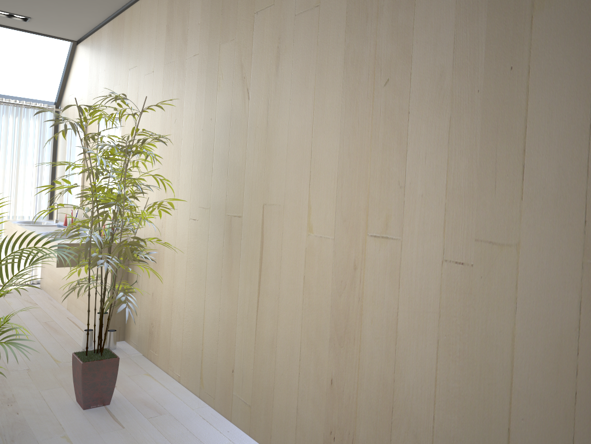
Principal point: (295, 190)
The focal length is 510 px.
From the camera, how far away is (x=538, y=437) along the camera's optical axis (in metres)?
1.44

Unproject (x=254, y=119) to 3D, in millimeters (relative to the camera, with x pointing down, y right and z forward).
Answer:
(-378, -217, 2688)

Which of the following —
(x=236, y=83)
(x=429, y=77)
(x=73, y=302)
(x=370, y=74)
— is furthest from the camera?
(x=73, y=302)

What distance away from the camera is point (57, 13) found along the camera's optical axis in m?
4.67

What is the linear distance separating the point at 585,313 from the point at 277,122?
1592 millimetres

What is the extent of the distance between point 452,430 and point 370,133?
3.56 feet

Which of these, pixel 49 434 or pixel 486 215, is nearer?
pixel 486 215

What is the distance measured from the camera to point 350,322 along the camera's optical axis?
2.05m

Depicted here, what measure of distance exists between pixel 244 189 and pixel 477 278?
4.68 ft

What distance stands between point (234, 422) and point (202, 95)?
6.19 ft

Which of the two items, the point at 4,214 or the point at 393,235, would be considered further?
the point at 4,214

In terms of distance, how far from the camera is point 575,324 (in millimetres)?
1374

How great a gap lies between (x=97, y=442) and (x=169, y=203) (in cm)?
131

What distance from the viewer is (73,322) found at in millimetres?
4475

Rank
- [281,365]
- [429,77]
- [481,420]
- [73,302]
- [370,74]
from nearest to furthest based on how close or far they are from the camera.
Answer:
[481,420] → [429,77] → [370,74] → [281,365] → [73,302]

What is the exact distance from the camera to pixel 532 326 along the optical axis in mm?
1465

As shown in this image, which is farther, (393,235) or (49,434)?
(49,434)

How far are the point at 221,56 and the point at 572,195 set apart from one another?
215 cm

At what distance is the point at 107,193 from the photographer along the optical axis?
260 cm

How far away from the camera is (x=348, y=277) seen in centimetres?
207

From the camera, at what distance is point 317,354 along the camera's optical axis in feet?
7.22

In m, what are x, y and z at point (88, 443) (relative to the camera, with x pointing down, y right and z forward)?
(1.19, -0.97, 2.41)

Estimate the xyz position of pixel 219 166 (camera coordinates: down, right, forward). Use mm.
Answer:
(-145, -443, 2961)
